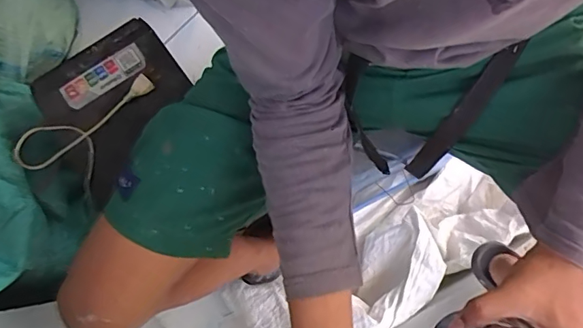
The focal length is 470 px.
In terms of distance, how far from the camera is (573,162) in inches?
16.51

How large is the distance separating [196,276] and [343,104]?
27.8 centimetres

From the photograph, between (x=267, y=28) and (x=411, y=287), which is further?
(x=411, y=287)

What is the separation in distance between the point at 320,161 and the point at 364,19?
0.132 meters

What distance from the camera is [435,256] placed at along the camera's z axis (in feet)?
3.076

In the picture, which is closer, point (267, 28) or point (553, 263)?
point (267, 28)

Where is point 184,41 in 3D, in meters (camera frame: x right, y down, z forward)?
(-0.266, -0.306, 1.138)

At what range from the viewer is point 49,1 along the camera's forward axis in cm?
101.0

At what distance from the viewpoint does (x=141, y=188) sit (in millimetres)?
477

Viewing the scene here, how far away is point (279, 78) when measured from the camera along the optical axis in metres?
0.375

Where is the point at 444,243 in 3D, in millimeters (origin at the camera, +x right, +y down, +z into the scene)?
(317, 162, 999)

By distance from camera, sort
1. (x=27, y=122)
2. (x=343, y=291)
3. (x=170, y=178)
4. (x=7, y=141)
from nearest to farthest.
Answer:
1. (x=343, y=291)
2. (x=170, y=178)
3. (x=7, y=141)
4. (x=27, y=122)

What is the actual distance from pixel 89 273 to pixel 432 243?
0.677 m

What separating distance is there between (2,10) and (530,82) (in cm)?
91.2

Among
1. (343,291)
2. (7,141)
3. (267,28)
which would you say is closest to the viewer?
(267,28)

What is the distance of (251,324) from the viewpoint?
37.06 inches

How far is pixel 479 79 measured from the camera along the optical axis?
0.465 metres

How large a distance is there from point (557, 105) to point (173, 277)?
0.443 m

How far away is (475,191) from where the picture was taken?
3.438 feet

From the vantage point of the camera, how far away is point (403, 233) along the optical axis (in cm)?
96.6

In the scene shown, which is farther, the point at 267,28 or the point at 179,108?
the point at 179,108

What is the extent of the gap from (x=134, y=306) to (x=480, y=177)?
0.811 m

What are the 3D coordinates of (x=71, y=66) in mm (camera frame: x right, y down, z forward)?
(-370, -165, 770)
